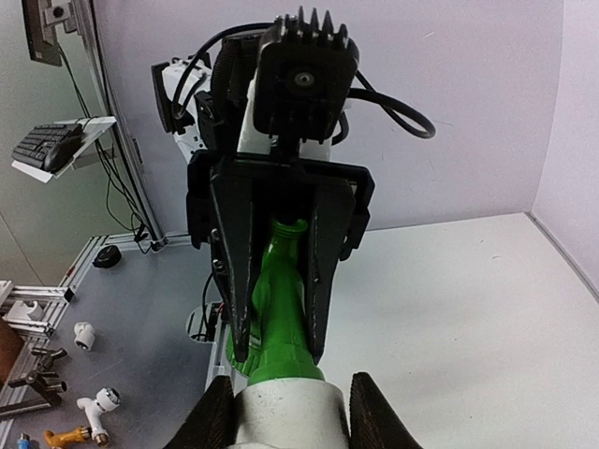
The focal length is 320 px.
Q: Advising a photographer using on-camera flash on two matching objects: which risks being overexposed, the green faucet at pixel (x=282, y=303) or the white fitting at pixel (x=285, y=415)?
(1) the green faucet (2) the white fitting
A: 2
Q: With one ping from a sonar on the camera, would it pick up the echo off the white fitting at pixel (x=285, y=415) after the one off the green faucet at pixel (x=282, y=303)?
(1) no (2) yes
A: 1
